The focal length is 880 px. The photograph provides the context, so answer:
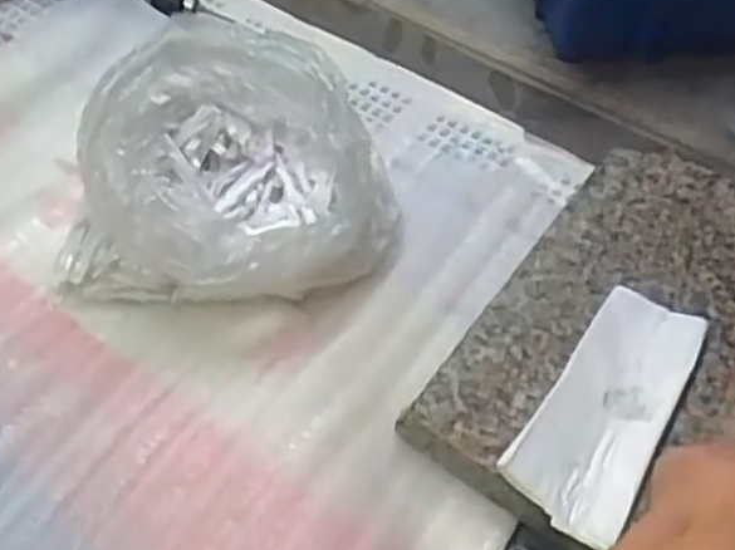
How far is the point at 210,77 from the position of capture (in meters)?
0.474

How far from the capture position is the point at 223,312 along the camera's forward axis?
18.37 inches

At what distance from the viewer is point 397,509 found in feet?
1.332

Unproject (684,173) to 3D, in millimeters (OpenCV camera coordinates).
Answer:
(183, -59, 512)

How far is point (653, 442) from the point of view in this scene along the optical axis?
407 millimetres

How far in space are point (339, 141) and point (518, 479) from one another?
189 mm

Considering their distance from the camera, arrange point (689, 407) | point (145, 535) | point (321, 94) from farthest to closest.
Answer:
point (321, 94)
point (689, 407)
point (145, 535)

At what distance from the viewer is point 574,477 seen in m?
0.393

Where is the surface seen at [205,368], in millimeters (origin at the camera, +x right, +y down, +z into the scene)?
(-81, 46, 441)

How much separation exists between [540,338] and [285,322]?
5.22 inches

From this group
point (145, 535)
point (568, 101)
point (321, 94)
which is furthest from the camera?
point (568, 101)

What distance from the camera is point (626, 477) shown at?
0.395 m

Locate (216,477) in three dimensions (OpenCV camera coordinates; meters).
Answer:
(-0.067, 0.090, 0.397)

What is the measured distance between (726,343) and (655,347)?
0.131 ft

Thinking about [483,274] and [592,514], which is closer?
[592,514]

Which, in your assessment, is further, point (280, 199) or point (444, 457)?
point (280, 199)

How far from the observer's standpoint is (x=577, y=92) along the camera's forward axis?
23.27 inches

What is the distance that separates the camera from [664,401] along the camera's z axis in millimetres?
419

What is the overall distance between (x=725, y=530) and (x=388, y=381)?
19.9 centimetres

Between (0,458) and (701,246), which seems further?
(701,246)

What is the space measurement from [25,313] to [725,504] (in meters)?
0.350

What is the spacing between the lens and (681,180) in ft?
1.672

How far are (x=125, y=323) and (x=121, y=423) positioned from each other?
0.066 meters
